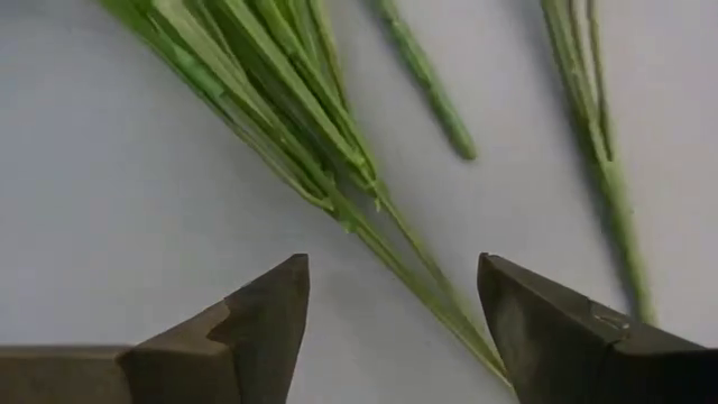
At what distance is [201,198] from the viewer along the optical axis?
109mm

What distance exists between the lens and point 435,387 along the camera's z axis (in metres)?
0.129

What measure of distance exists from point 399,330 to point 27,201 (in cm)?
12.2

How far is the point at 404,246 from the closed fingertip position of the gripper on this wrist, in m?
0.009

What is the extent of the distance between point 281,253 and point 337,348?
0.128ft

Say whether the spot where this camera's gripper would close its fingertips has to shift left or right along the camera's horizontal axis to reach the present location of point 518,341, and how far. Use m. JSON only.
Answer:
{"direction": "right", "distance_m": 0.026}

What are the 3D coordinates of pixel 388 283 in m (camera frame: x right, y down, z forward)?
(0.009, 0.025, 0.118)

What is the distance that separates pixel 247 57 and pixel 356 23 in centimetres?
3.0

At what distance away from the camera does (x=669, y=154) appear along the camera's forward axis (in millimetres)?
110

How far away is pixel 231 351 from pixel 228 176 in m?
0.062

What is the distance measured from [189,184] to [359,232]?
53mm

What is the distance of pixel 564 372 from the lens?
0.068 m

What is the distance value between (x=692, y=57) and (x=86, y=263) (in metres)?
0.191

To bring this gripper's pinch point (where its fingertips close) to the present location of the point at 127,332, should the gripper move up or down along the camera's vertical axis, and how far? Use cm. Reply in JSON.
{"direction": "down", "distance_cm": 2.3}

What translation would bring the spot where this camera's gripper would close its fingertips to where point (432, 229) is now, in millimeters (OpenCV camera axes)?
(12, -12, 4)

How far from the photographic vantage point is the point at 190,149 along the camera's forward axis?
0.105m

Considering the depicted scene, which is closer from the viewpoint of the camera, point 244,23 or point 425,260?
point 244,23

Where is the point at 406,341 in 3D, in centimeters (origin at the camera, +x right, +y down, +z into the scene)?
(1.5, 4.6, 12.4)

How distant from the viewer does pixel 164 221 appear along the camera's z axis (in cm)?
11.0

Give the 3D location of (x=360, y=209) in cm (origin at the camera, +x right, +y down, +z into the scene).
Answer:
(0.0, 0.1, 11.1)

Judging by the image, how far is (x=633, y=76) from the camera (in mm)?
104

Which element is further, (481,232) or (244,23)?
(481,232)

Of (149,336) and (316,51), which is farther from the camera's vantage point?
(149,336)

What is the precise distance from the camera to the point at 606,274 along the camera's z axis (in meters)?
0.120

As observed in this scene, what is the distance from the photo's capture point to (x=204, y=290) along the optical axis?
4.58 inches
